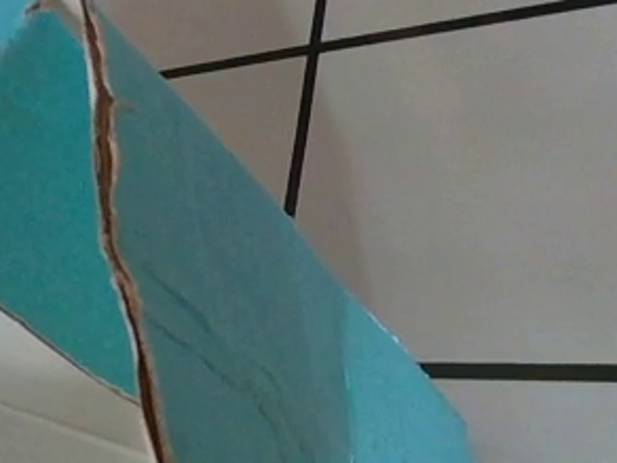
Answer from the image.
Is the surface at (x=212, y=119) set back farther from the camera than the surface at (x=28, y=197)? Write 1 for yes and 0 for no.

1

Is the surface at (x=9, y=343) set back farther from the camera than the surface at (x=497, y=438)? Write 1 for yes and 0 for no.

1

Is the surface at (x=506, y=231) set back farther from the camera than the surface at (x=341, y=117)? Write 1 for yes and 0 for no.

0

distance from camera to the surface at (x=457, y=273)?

Its depth is about 20.5 centimetres.

